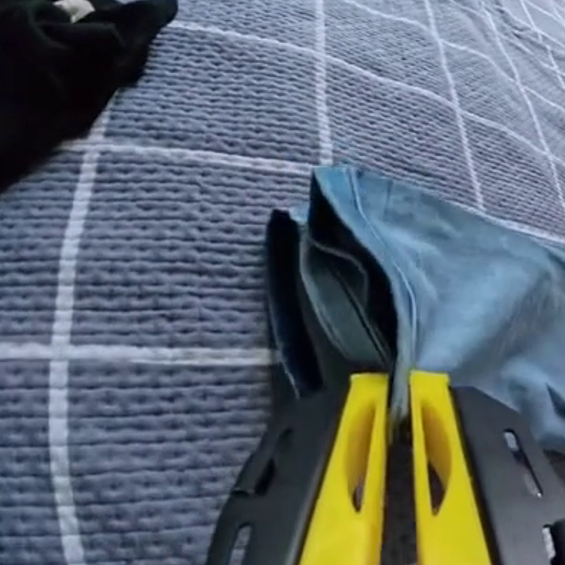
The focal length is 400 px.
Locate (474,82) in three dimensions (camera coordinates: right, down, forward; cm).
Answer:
(23.9, -28.8, 48.7)

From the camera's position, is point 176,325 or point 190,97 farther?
point 190,97

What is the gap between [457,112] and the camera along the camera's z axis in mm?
439

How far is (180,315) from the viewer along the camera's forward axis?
0.25m

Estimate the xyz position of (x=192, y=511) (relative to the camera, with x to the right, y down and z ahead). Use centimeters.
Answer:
(-5.7, 12.2, 20.2)

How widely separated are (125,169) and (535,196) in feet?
1.46

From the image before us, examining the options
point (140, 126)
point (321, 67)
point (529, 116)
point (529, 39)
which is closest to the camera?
point (140, 126)

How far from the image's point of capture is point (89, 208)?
0.27 meters

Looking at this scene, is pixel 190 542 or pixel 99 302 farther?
pixel 99 302

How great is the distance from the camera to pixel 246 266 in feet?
0.91

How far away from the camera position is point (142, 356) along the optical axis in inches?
9.34

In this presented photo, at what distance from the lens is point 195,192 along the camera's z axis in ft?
0.96

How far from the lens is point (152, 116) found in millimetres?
308

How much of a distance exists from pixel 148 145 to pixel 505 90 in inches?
19.83

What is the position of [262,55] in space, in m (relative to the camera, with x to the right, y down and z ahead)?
(-0.030, -0.216, 0.367)

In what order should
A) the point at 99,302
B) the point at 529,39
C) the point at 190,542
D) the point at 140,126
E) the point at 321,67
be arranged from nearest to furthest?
the point at 190,542
the point at 99,302
the point at 140,126
the point at 321,67
the point at 529,39

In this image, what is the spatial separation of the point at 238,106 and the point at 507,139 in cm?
34.3

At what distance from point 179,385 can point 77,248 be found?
0.364 feet

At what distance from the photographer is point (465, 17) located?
573 millimetres

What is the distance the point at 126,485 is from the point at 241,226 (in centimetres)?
17.9

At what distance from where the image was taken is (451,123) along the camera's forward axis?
425mm

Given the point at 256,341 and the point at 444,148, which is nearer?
the point at 256,341

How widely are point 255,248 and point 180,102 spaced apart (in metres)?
0.15
